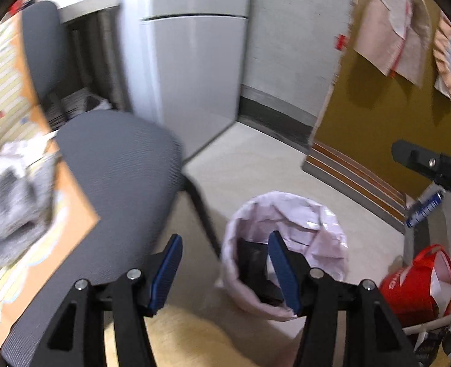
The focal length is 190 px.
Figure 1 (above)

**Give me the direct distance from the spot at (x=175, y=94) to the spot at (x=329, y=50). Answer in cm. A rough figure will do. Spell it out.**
Sixty-eight centimetres.

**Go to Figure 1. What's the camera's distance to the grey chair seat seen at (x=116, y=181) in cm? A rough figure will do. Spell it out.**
Seventeen centimetres.

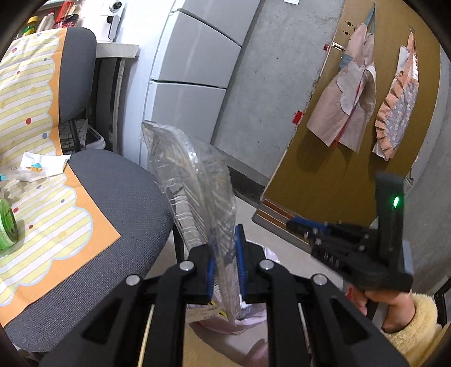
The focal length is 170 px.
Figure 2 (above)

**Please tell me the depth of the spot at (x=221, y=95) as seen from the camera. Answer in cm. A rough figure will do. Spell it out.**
Eighty-two centimetres.

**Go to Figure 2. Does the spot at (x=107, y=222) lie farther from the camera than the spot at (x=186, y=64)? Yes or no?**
No.

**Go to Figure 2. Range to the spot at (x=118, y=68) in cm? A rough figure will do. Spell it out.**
Forty-one centimetres.

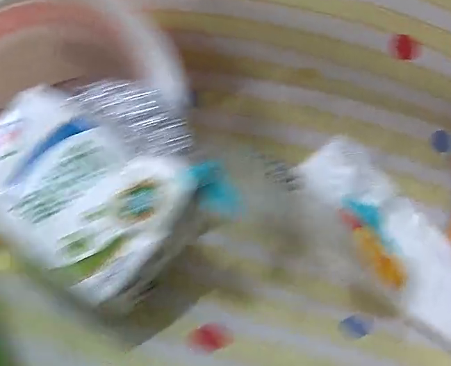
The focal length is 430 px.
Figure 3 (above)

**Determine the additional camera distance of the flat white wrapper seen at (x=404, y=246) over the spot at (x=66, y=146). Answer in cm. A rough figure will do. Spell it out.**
Six centimetres.

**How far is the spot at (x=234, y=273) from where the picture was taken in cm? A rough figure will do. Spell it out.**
Twenty-three centimetres.

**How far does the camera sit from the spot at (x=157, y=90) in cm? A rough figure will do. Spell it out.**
Twenty-four centimetres.

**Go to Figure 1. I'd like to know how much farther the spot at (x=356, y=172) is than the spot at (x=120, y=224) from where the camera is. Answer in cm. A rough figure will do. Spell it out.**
Seventy centimetres.

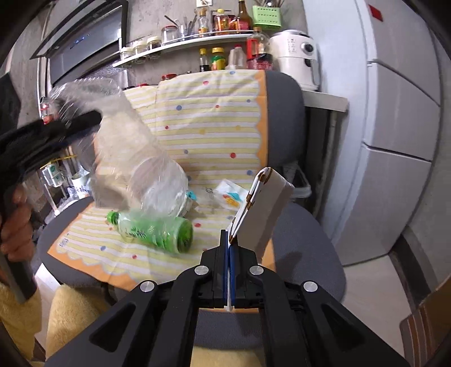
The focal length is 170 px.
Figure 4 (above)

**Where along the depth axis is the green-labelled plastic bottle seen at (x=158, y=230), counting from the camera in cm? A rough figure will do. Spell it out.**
Twenty-eight centimetres.

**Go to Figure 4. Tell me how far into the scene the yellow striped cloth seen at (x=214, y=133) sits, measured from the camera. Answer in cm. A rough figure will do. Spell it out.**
Forty-two centimetres.

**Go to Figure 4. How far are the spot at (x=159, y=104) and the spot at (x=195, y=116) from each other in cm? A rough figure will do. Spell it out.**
Twelve centimetres.

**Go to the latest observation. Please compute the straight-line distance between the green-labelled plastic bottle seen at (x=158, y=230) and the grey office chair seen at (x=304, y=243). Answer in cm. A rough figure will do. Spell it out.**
Twenty-eight centimetres.

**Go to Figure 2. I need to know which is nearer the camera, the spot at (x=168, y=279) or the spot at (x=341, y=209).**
The spot at (x=168, y=279).

